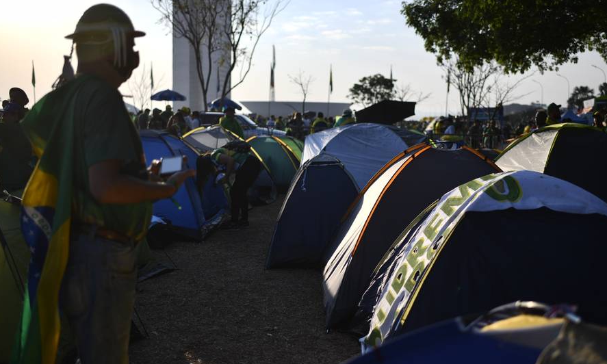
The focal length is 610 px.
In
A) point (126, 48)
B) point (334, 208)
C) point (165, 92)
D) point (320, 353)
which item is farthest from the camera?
point (165, 92)

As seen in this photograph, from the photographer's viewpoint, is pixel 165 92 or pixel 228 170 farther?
pixel 165 92

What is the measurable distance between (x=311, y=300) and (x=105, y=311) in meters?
3.98

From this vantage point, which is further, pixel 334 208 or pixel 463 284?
pixel 334 208

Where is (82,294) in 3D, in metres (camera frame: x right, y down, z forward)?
(-0.93, 0.48, 2.59)

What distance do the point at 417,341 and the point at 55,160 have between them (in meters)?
1.71

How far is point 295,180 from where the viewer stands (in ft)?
26.2

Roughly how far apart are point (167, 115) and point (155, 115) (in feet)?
12.6

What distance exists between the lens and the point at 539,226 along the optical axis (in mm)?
3961

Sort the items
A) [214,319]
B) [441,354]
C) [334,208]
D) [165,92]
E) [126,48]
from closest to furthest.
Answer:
[441,354] → [126,48] → [214,319] → [334,208] → [165,92]

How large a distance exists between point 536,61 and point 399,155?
11775 mm

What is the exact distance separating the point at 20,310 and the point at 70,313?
1.84 meters

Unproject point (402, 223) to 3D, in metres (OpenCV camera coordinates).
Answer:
(0.95, 0.40, 5.80)

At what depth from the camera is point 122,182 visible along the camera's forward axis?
8.02 feet

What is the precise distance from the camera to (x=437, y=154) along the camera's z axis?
6.11m

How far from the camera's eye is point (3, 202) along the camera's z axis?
4584mm

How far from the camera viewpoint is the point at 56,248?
2554 mm

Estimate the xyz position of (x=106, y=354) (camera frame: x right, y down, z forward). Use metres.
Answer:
(-0.85, 0.74, 2.62)

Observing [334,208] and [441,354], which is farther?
[334,208]

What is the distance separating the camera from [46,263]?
8.46 feet

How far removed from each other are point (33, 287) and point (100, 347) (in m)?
0.43

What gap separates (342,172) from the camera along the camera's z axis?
7.88 metres

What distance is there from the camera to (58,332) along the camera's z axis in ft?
9.12
